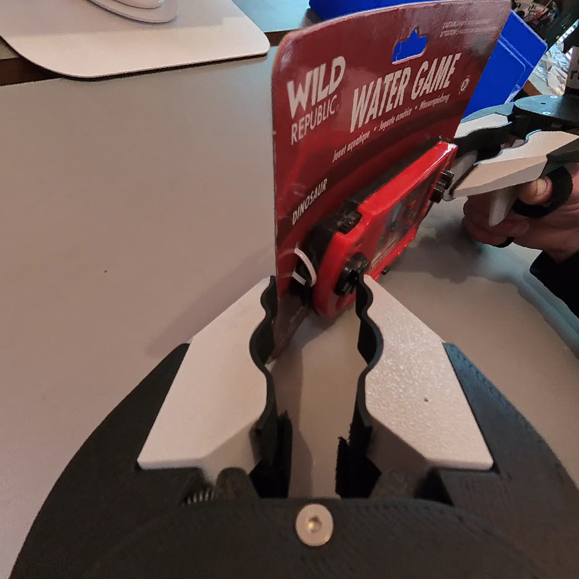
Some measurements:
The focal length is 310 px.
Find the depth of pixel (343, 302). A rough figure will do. That's 17 centimeters.
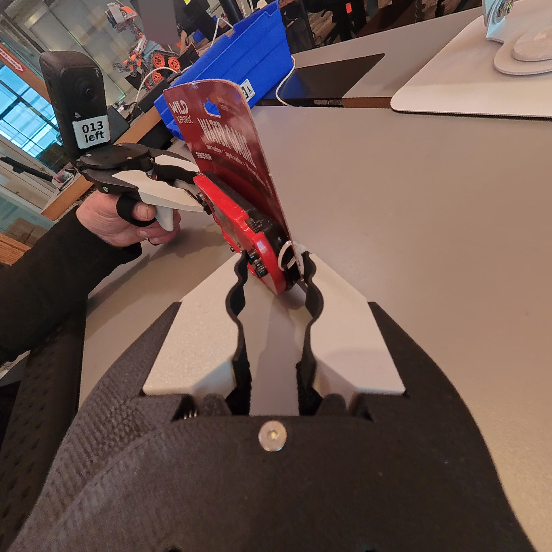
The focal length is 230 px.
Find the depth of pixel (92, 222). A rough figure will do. That's 29 centimeters.
